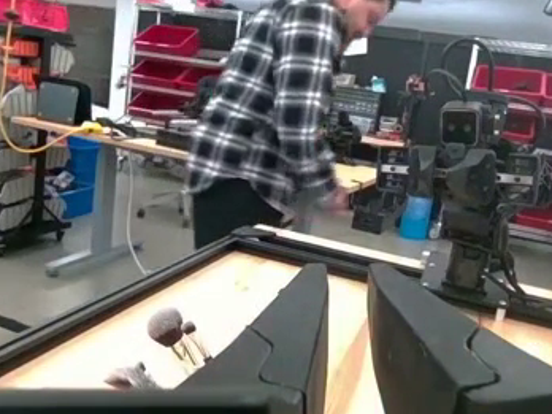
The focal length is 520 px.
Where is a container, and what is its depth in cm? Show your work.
Location: (165, 38)
Endpoints: (137, 35), (198, 43)
Size in pixels = sqrt((198 - 137)**2 + (43 - 35)**2) = 62 px
Physical size ~ 62.4 cm
Distance = focal length * physical size / size in pixels = 520 * 62.4 / 62 = 523.4 cm
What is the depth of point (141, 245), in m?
3.282
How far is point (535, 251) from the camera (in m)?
4.281
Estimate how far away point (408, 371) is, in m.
0.077
